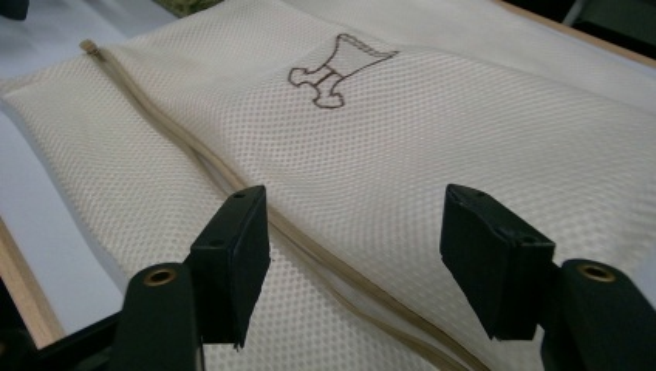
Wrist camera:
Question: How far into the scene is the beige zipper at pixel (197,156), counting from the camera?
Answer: 22.5cm

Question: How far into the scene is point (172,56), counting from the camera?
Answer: 28.4cm

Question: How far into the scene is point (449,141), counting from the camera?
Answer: 22.4cm

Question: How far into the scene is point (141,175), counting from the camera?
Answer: 21.5cm

